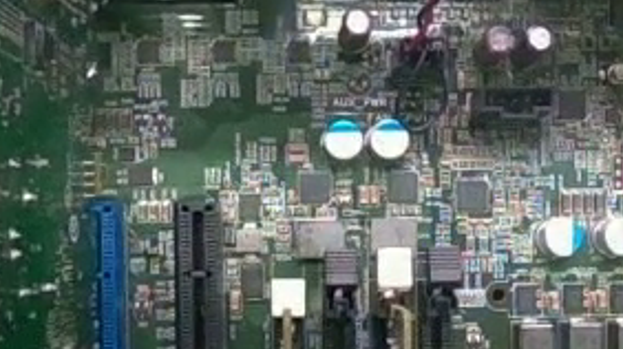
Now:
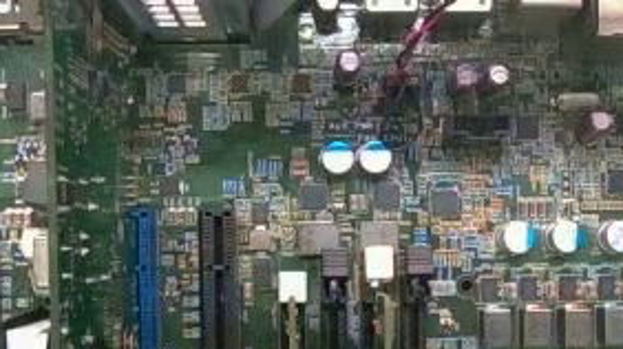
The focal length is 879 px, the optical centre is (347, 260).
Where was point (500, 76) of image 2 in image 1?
[540, 40]
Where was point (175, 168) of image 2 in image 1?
[147, 154]
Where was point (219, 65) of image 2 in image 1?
[201, 29]
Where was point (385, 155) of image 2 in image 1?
[401, 137]
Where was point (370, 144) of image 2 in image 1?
[382, 124]
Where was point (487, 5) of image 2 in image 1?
out of view
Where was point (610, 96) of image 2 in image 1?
out of view
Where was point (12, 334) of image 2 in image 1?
out of view
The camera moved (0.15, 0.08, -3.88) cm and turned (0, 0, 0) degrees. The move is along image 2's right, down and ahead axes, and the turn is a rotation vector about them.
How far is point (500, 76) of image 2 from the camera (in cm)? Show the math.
Match in image 1: (540, 40)
Lens distortion: small
Corrected for the turn = (540, 40) rotated by (0, 0, 0) degrees = (540, 40)
Parallax in x = 540 - 500 = 40 px
Pixels from centre = 540 - 347 = 193 px
Depth = (focal length × move right - pixels from centre × move ahead) / parallax = (879 × 0.15 - 193 × (-3.88)) / 40 = (131.85 - (-748.84)) / 40 = 880.69 / 40 = 22.0 cm
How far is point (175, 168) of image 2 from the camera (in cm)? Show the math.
Match in image 1: (147, 154)
Lens distortion: small
Corrected for the turn = (147, 154) rotated by (0, 0, 0) degrees = (147, 154)
Parallax in x = 147 - 175 = -28 px
Pixels from centre = 147 - 347 = -200 px
Depth = (focal length × move right - pixels from centre × move ahead) / parallax = (879 × 0.15 - (-200) × (-3.88)) / (-28) = (131.85 - 776) / (-28) = -644.15 / (-28) = 23.0 cm
